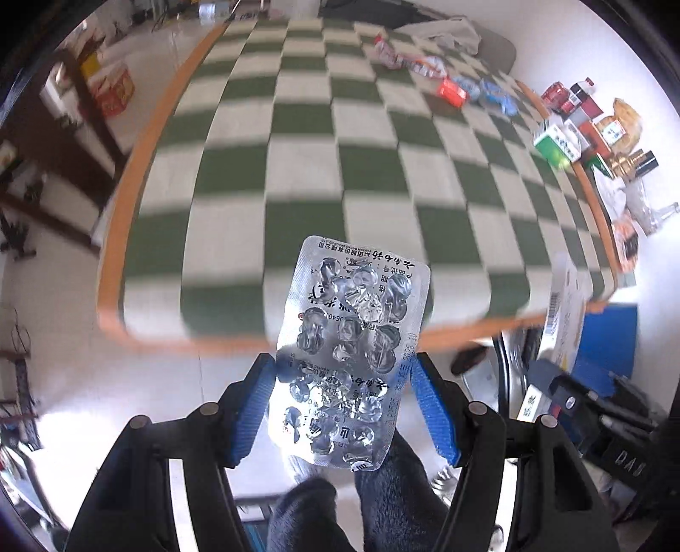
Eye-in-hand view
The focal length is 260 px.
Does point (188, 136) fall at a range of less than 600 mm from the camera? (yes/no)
yes
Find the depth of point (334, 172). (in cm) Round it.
approximately 25 cm
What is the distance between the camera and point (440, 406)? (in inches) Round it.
approximately 3 in
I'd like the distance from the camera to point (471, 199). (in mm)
approximately 275 mm
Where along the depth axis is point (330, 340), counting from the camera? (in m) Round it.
approximately 0.11 m
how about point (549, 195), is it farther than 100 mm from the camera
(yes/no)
yes
